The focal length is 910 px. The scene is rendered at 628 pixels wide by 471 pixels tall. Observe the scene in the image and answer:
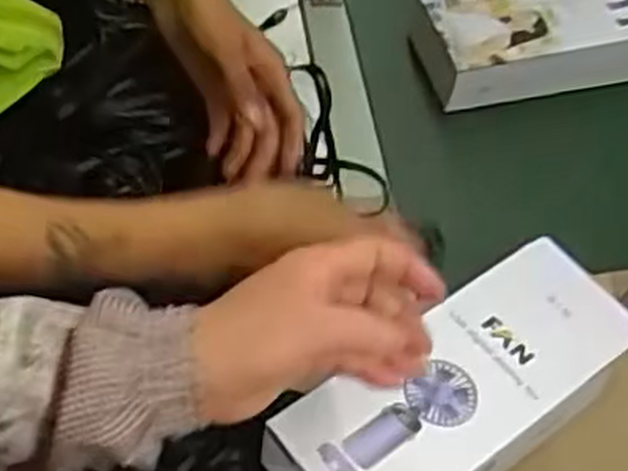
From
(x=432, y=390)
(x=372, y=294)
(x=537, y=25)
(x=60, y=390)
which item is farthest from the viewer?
(x=537, y=25)

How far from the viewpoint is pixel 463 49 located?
0.77m

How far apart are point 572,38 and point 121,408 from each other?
22.44 inches

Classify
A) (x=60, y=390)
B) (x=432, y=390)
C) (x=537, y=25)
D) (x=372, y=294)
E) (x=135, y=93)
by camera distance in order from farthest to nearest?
(x=537, y=25) → (x=135, y=93) → (x=432, y=390) → (x=372, y=294) → (x=60, y=390)

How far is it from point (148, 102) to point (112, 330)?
0.29 meters

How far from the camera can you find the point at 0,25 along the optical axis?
0.60 m

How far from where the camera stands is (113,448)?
0.38m

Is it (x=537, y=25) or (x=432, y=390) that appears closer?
(x=432, y=390)

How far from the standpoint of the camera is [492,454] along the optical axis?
555 millimetres

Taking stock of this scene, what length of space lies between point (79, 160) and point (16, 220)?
14.7 cm

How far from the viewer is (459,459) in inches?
21.64

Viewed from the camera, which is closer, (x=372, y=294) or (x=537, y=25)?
(x=372, y=294)

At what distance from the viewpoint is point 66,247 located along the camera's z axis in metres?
0.48

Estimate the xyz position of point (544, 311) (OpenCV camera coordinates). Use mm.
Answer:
(153, 51, 626)

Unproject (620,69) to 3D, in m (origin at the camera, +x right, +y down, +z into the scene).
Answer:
(0.268, -0.146, 0.828)

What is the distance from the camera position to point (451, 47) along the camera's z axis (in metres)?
0.77

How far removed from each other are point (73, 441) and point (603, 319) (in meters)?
0.39

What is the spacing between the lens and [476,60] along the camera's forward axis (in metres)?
0.77

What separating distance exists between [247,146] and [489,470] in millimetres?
255

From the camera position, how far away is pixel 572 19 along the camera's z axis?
0.83 meters

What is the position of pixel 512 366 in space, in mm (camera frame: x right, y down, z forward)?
(126, 84, 597)

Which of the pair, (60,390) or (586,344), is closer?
(60,390)

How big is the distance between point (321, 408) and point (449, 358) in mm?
94
